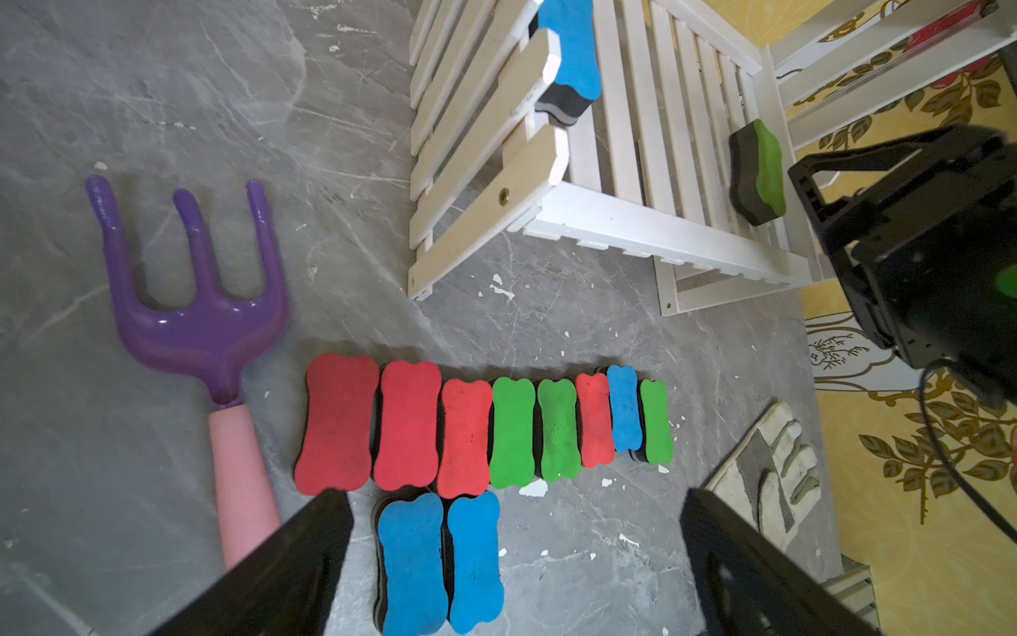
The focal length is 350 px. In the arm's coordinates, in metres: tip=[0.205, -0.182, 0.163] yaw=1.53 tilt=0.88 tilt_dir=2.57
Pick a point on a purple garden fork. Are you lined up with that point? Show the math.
Purple garden fork: at (203, 341)
Going straight down, the gripper lands at: (387, 453)
Gap right in the picture ≈ -0.096 m
Gap up in the picture ≈ 0.056 m
Picture right, in the arm's axes = (cos(yaw), sin(yaw)) = (cos(1.53), sin(1.53)) = (0.041, 0.999)
Picture up, in the arm's axes = (-sin(yaw), cos(yaw)) = (-0.999, 0.041)
Move = gap right · picture right + gap up · picture up = -0.096 · (0.041, 0.999) + 0.056 · (-0.999, 0.041) = (-0.060, -0.094) m
Goal = tip + move = (0.205, -0.182) + (-0.060, -0.094) = (0.145, -0.276) m
Length of the move = √((-0.060)² + (-0.094)²) = 0.112 m
Lined up (within 0.02 m)? 0.112 ≥ 0.02, so no
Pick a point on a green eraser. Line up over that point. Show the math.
Green eraser: at (757, 168)
Going straight down, the gripper lands at: (387, 453)
Gap right in the picture ≈ 0.209 m
Gap up in the picture ≈ 0.178 m
Picture right, in the arm's axes = (cos(yaw), sin(yaw)) = (cos(1.53), sin(1.53)) = (0.041, 0.999)
Picture up, in the arm's axes = (-sin(yaw), cos(yaw)) = (-0.999, 0.041)
Move = gap right · picture right + gap up · picture up = 0.209 · (0.041, 0.999) + 0.178 · (-0.999, 0.041) = (-0.169, 0.216) m
Goal = tip + move = (0.205, -0.182) + (-0.169, 0.216) = (0.036, 0.034) m
Length of the move = √((-0.169)² + 0.216²) = 0.274 m
Already lined up (within 0.02 m)? 0.274 ≥ 0.02, so no
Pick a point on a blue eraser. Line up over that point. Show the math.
Blue eraser: at (478, 590)
Going straight down, the gripper lands at: (387, 453)
Gap right in the picture ≈ 0.064 m
Gap up in the picture ≈ -0.080 m
Picture right, in the arm's axes = (cos(yaw), sin(yaw)) = (cos(1.53), sin(1.53)) = (0.041, 0.999)
Picture up, in the arm's axes = (-sin(yaw), cos(yaw)) = (-0.999, 0.041)
Move = gap right · picture right + gap up · picture up = 0.064 · (0.041, 0.999) + (-0.080) · (-0.999, 0.041) = (0.083, 0.061) m
Goal = tip + move = (0.205, -0.182) + (0.083, 0.061) = (0.288, -0.121) m
Length of the move = √(0.083² + 0.061²) = 0.103 m
Already lined up (within 0.02 m)? 0.103 ≥ 0.02, so no
